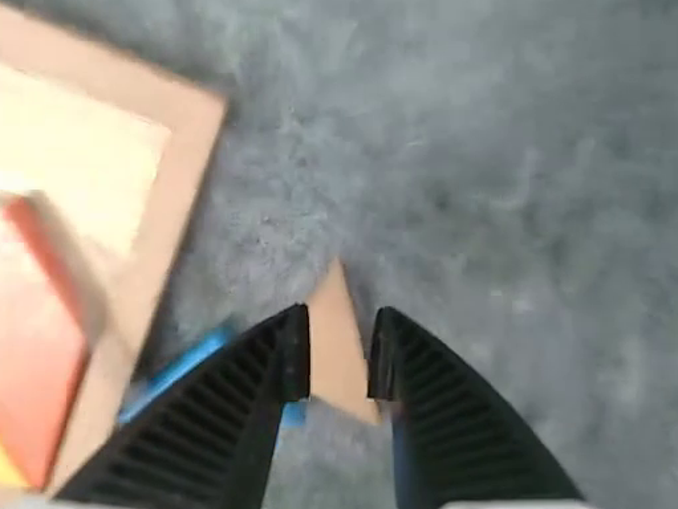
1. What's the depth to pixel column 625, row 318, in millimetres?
162 millimetres
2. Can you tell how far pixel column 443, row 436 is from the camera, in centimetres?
9.3 centimetres
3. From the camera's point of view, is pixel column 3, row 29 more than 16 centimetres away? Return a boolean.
false
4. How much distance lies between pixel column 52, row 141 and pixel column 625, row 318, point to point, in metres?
0.152 metres
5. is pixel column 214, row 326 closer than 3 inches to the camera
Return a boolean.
false
